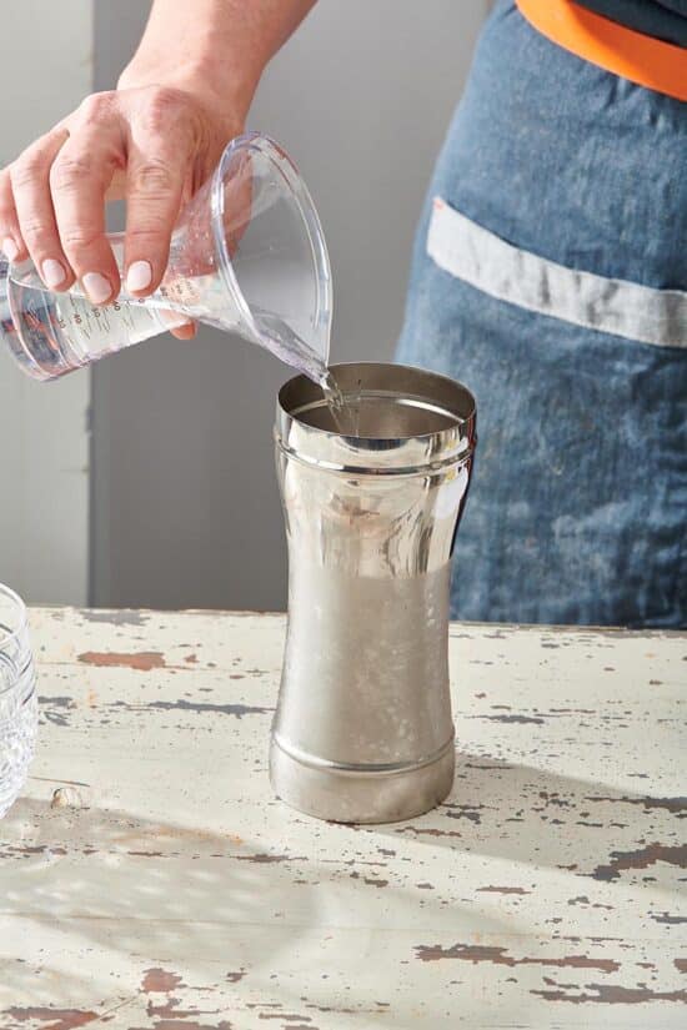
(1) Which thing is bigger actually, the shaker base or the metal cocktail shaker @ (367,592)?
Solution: the metal cocktail shaker
